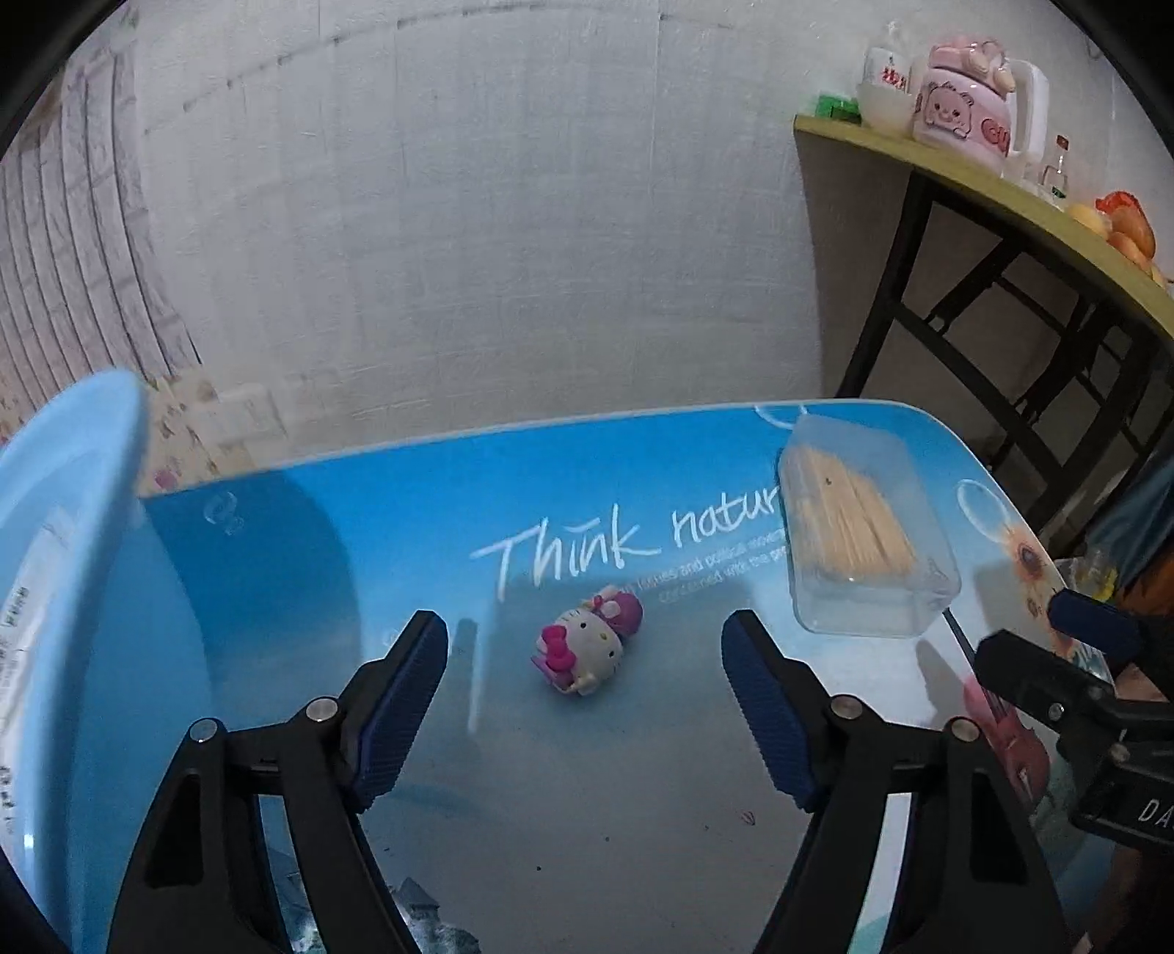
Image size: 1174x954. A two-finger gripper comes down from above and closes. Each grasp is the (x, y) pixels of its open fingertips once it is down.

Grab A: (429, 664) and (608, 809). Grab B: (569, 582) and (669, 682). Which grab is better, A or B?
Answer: B

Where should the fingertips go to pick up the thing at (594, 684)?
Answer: [[544, 607], [646, 691]]

